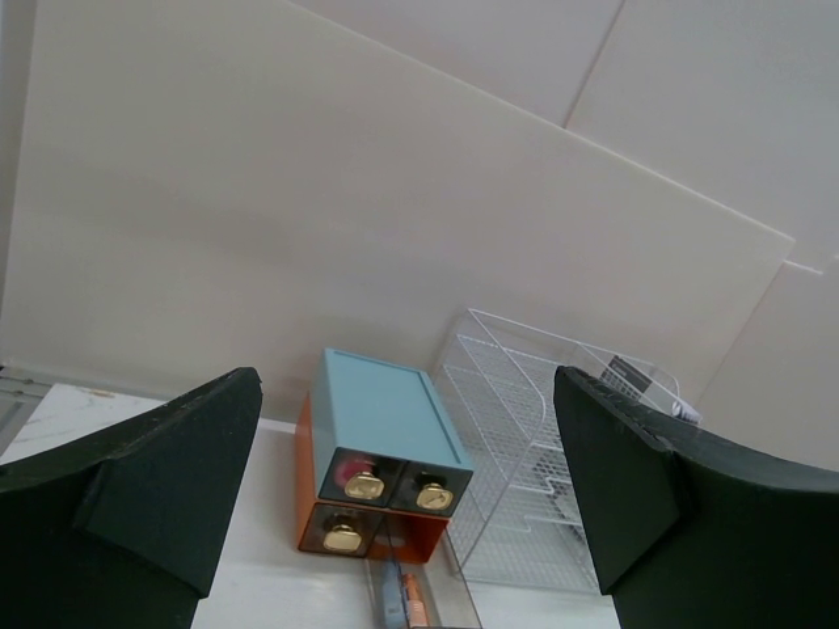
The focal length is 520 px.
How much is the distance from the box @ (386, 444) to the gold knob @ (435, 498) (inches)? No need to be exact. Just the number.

3

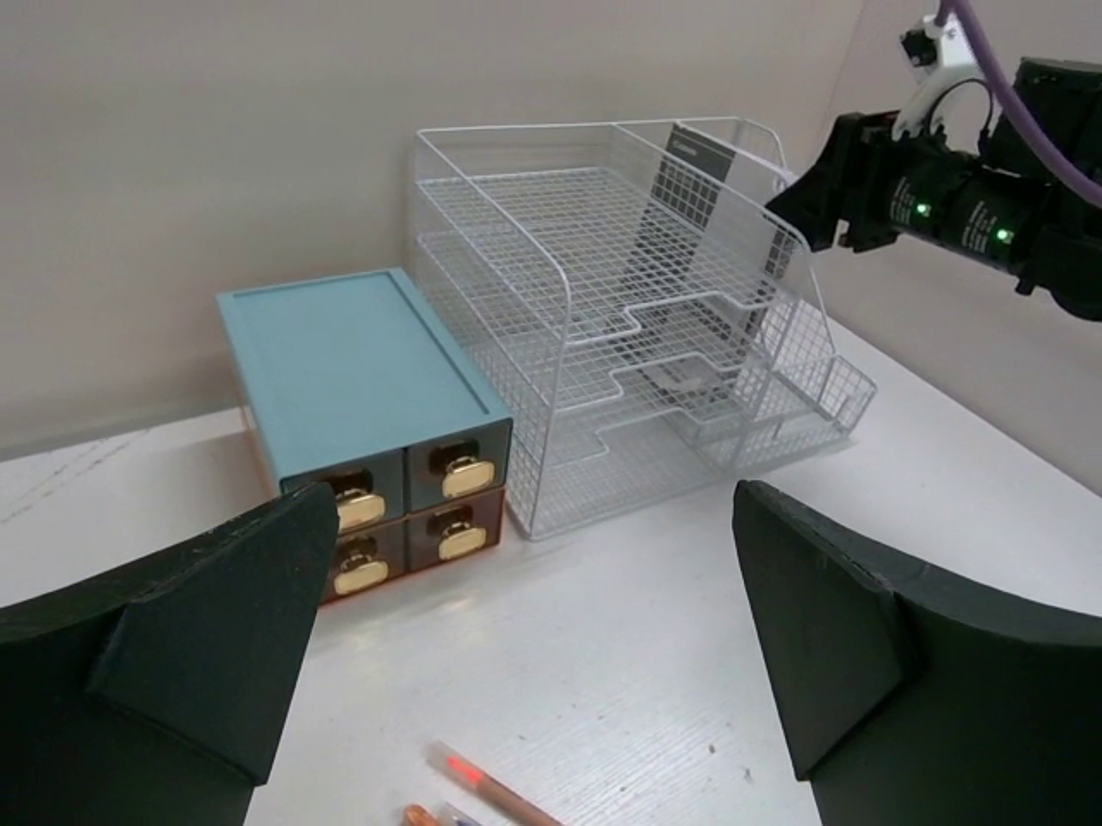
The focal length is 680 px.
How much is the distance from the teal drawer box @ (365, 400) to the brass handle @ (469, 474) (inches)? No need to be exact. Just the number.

4

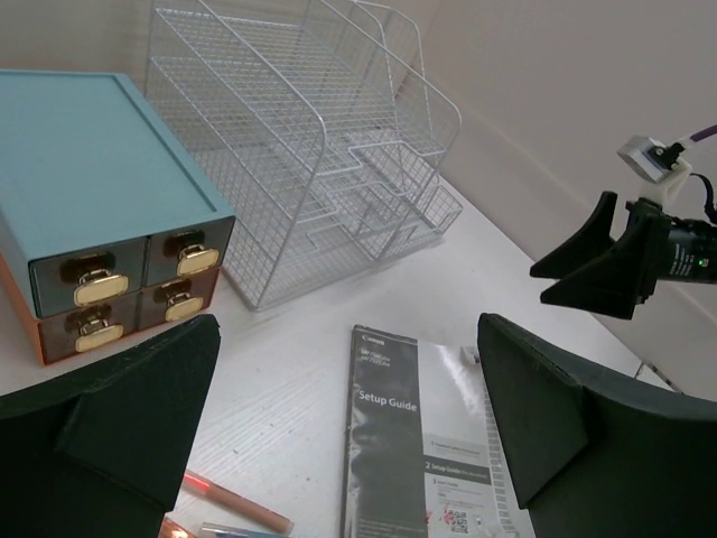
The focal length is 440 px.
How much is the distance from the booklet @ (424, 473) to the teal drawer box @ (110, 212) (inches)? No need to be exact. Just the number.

15

